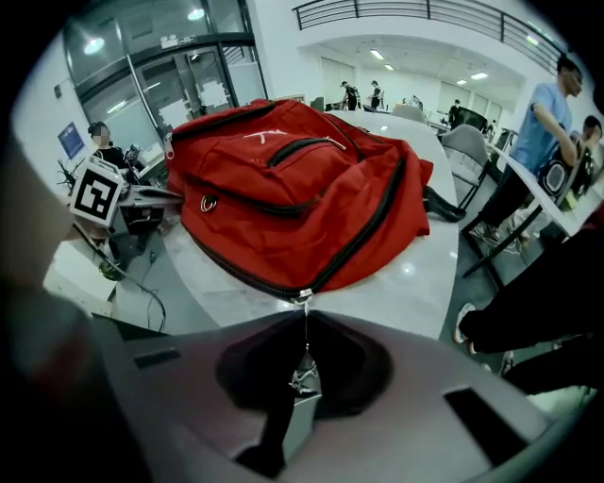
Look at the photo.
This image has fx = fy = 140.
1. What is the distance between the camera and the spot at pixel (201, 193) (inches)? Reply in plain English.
Along the camera's viewing axis, the spot at pixel (201, 193) is 7.6 inches out.
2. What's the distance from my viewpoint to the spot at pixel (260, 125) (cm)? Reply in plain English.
The spot at pixel (260, 125) is at a depth of 20.2 centimeters.
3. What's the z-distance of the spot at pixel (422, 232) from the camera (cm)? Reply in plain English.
The spot at pixel (422, 232) sits 12.9 centimeters from the camera.
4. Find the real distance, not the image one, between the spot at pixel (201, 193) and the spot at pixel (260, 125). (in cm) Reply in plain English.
The spot at pixel (201, 193) and the spot at pixel (260, 125) are 15.3 centimeters apart.
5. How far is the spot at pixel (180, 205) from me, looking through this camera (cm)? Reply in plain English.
In camera coordinates, the spot at pixel (180, 205) has a depth of 21.2 centimeters.
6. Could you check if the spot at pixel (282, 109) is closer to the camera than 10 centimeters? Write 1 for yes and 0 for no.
0
